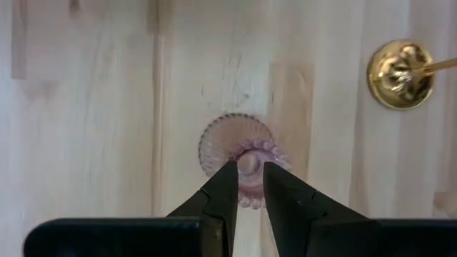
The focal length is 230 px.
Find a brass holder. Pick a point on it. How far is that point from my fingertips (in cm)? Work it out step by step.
Where the fingertips would meet: pixel (252, 171), depth ≈ 11.0 cm
Brass holder: pixel (402, 67), depth ≈ 20.8 cm
Forward = object depth - fingertip depth = 20.8 - 11.0 = 9.8 cm
Right of the fingertips ≈ 14.6 cm
Down from the fingertips ≈ -7.7 cm
Straight-line distance = sqrt(forward^2 + right^2 + down^2) = sqrt(9.8^2 + 14.6^2 + (-7.7)^2) = 19.2 cm
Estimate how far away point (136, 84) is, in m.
0.197
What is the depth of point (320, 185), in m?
0.218
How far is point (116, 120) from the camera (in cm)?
19.7
